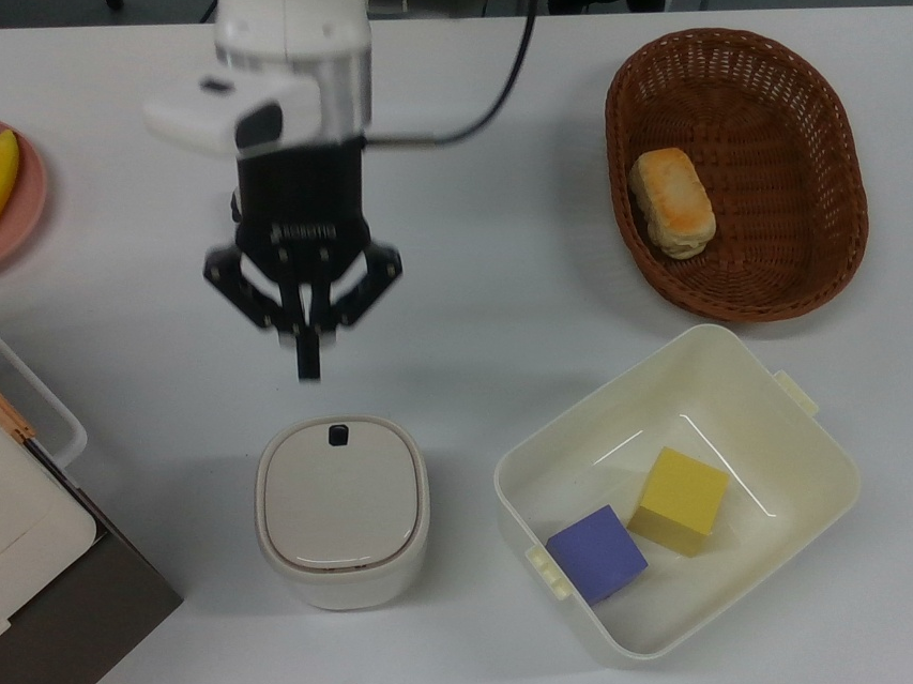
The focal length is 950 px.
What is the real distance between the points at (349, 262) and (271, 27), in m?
0.158
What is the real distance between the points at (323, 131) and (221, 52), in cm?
7.0
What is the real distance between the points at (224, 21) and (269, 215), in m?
0.109
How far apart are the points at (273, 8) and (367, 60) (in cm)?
6.3
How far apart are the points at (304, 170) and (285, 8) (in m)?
0.090
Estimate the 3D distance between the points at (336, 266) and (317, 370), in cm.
7.9
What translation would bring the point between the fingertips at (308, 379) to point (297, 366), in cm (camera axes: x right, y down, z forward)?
-0.6, -0.9, -1.4
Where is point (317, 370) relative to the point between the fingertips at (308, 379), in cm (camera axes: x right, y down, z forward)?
0.8, -0.6, -1.5
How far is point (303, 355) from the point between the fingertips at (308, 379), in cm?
2.7
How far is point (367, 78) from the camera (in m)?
0.546
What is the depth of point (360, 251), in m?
0.607
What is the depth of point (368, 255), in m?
0.617
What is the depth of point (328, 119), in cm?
53.2
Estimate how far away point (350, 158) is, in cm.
56.4
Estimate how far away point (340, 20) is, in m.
0.513
